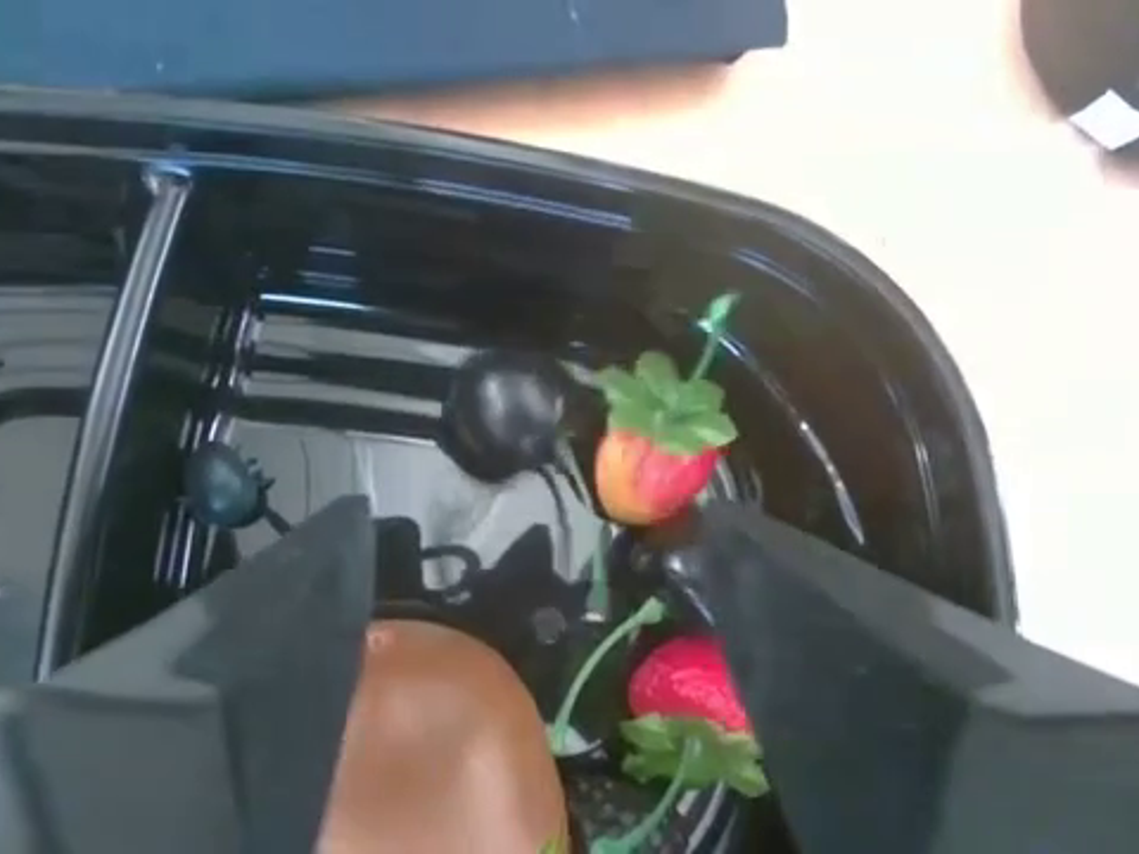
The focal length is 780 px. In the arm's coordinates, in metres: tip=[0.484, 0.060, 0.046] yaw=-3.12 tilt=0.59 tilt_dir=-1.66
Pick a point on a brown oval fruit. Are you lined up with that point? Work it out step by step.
Brown oval fruit: pixel (440, 748)
Where the gripper would land: (494, 572)
Gap right in the image ≈ -0.013 m
Gap up in the image ≈ -0.026 m
Image right, in the arm's axes = (cos(yaw), sin(yaw)) = (cos(-3.12), sin(-3.12)) = (-1.000, -0.022)
Image up, in the arm's axes = (-sin(yaw), cos(yaw)) = (0.022, -1.000)
Move = gap right · image right + gap up · image up = -0.013 · (-1.000, -0.022) + (-0.026) · (0.022, -1.000) = (0.012, 0.026) m
Target = tip + move = (0.484, 0.060) + (0.012, 0.026) = (0.496, 0.086) m
Distance to move = √(0.012² + 0.026²) = 0.029 m
Lined up (within 0.02 m)? 0.029 ≥ 0.02, so no
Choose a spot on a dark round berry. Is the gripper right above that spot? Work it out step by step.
Dark round berry: pixel (506, 411)
Where the gripper would land: (494, 572)
Gap right in the image ≈ 0.000 m
Gap up in the image ≈ 0.027 m
Image right, in the arm's axes = (cos(yaw), sin(yaw)) = (cos(-3.12), sin(-3.12)) = (-1.000, -0.022)
Image up, in the arm's axes = (-sin(yaw), cos(yaw)) = (0.022, -1.000)
Move = gap right · image right + gap up · image up = 0.000 · (-1.000, -0.022) + 0.027 · (0.022, -1.000) = (0.001, -0.027) m
Target = tip + move = (0.484, 0.060) + (0.001, -0.027) = (0.485, 0.033) m
Distance to move = √(0.001² + (-0.027)²) = 0.027 m
Lined up (within 0.02 m)? 0.027 ≥ 0.02, so no
